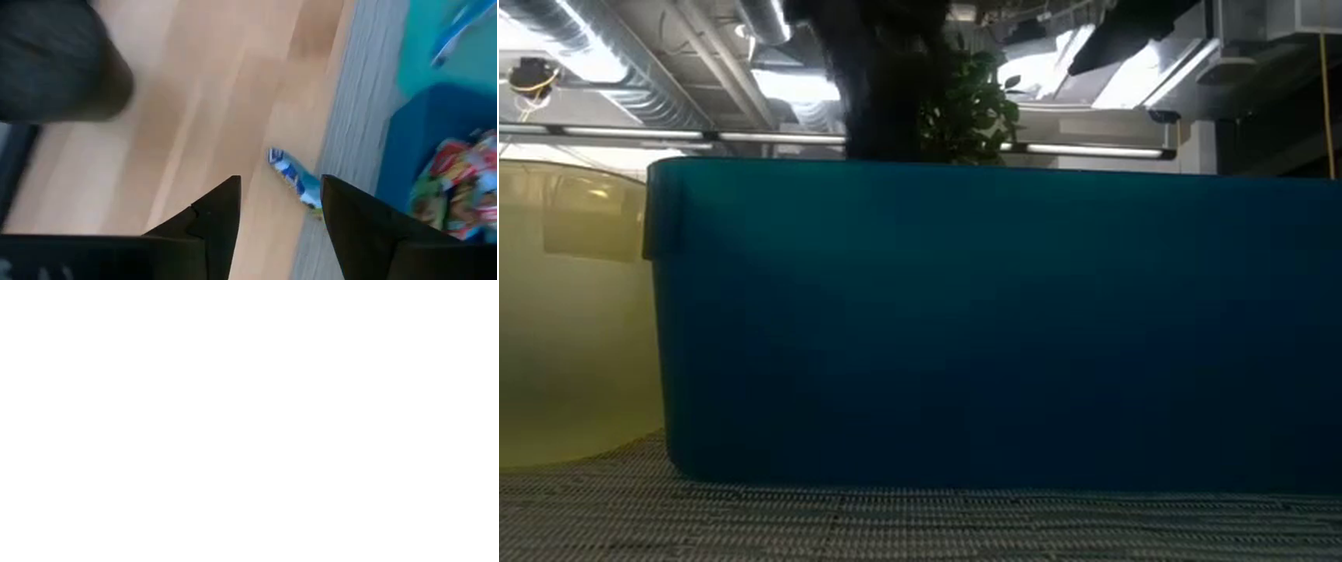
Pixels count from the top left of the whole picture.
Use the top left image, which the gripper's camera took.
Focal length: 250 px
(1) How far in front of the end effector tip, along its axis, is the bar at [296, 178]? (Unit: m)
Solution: 0.137m
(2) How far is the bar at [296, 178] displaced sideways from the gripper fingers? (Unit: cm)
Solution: Right 3.7cm
